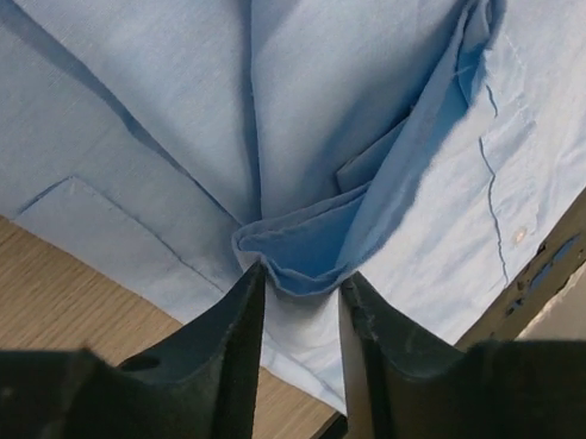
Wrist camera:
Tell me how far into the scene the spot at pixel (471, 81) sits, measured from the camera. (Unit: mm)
163 mm.

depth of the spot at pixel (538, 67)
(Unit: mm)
188 mm.

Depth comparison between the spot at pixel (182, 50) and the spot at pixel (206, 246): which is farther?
The spot at pixel (206, 246).

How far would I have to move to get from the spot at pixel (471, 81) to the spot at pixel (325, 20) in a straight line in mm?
63 mm.

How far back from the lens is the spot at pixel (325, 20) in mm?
133 mm.

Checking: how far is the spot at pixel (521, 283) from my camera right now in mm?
348 mm.

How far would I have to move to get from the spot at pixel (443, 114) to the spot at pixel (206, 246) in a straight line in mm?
98 mm.

